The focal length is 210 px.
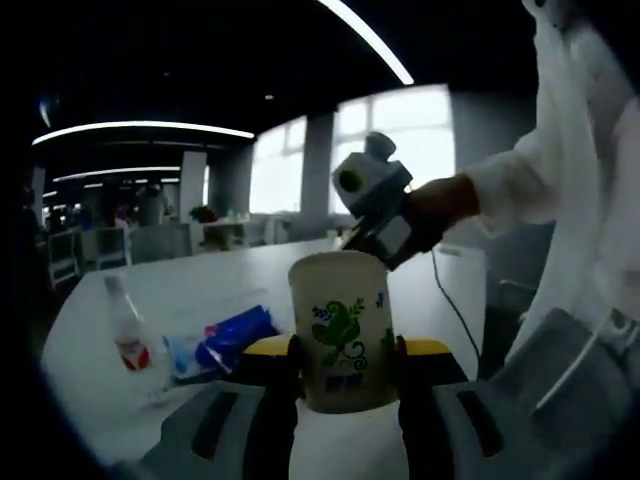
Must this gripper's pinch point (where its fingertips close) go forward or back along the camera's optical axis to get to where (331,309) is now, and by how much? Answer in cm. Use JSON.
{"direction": "back", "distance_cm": 2.7}

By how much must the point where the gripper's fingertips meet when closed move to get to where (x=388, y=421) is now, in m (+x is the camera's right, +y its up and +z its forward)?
(0.059, -0.160, 0.063)

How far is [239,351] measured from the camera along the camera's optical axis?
265mm

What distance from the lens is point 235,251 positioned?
1057mm

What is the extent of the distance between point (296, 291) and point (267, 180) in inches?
173.26

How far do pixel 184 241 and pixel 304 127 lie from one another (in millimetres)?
3008

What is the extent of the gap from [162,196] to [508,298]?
346.2 cm

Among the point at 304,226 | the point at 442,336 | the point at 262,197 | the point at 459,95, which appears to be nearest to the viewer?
the point at 442,336

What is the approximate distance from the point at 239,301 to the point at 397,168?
487 millimetres

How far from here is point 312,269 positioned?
104mm

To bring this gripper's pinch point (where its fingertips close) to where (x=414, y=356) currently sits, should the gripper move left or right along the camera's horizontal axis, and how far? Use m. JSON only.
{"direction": "right", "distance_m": 0.035}

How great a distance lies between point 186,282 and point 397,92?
117.55 inches

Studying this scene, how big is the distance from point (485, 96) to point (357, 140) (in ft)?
6.065

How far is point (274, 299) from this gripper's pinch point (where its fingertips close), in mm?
449

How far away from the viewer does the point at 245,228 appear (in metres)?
2.922

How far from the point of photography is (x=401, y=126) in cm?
227.7

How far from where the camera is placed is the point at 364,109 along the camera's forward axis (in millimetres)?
2541

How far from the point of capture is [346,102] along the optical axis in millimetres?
2698

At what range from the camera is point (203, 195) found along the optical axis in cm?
482.0

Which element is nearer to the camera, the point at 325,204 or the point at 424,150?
the point at 424,150

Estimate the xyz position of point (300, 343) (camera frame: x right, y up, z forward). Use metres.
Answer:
(-0.021, -0.051, 0.101)

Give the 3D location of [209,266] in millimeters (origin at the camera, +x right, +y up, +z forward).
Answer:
(-549, -84, 761)

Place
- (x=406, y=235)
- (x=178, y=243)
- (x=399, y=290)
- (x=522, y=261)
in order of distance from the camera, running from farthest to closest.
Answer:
(x=522, y=261)
(x=178, y=243)
(x=399, y=290)
(x=406, y=235)

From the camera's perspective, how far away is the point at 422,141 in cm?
215.4

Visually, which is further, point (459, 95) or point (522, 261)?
point (459, 95)

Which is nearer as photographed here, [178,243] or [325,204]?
[178,243]

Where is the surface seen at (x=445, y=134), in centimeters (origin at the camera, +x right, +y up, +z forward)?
(118.6, 127.3, 196.8)
